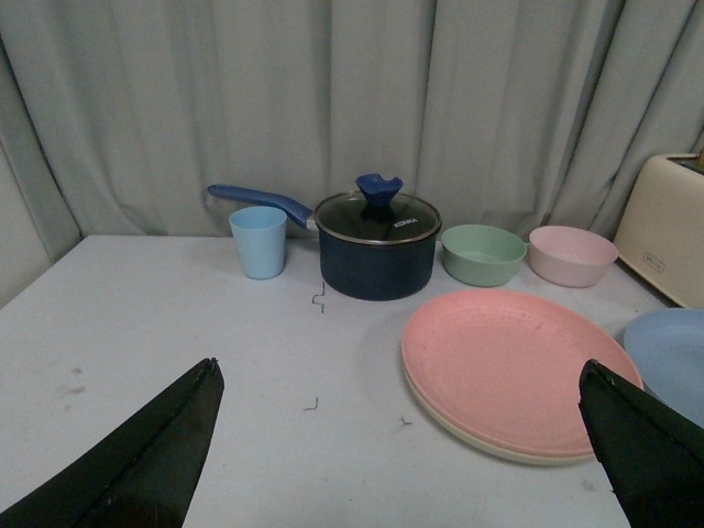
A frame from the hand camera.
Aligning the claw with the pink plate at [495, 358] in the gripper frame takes 14.5 centimeters to the right and 24.6 centimeters down.
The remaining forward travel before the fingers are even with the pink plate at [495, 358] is 28.1 centimeters.
